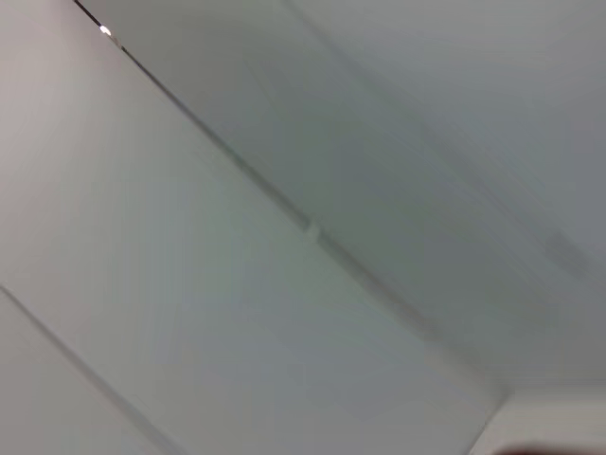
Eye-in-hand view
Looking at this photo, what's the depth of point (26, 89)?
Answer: Approx. 85.5 cm.
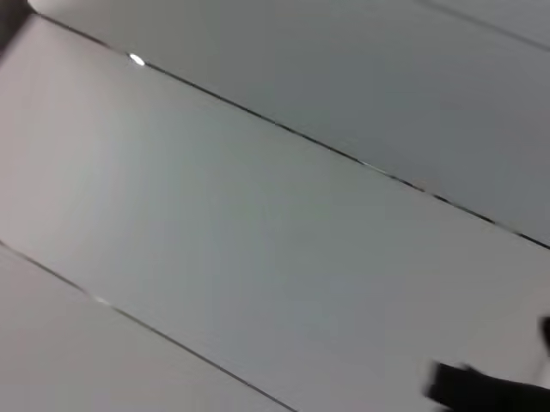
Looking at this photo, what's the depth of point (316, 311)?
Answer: Approx. 82.2 cm.
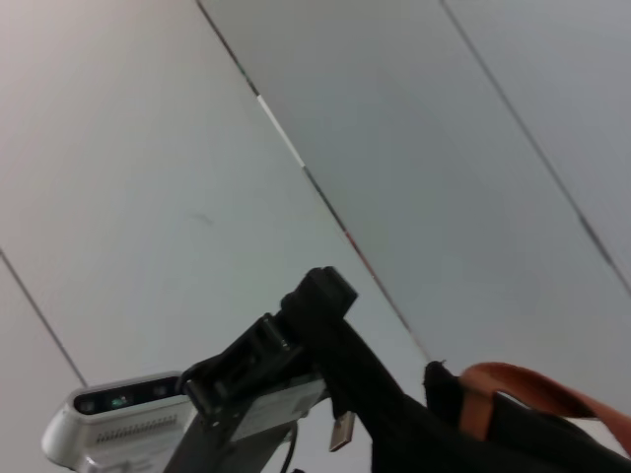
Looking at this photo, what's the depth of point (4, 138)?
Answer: Approx. 76.6 cm.
